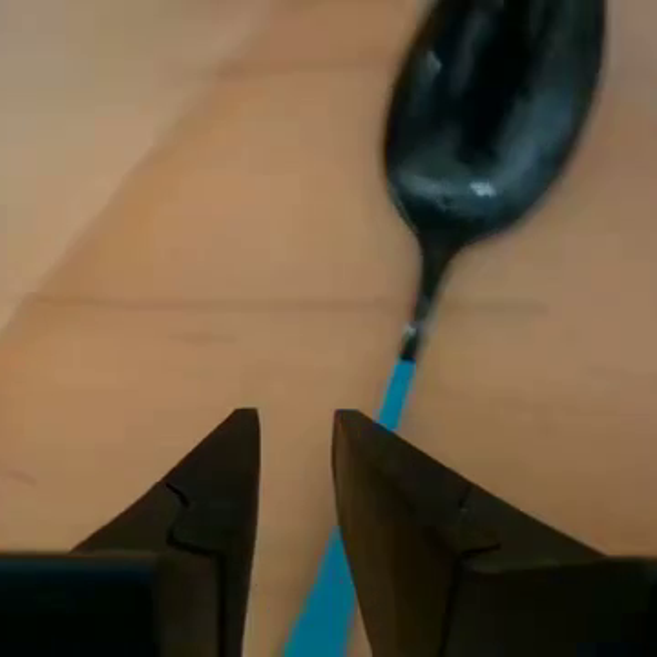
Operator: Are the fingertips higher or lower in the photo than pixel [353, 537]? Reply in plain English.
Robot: In the photo, the fingertips appear higher than pixel [353, 537].
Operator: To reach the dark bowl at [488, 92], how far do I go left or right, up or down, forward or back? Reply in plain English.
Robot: I'd say 4.2cm right, 5.9cm up and 4.1cm forward.
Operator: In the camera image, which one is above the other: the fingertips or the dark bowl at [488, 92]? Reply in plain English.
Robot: The dark bowl at [488, 92] appears above the fingertips in the camera image.
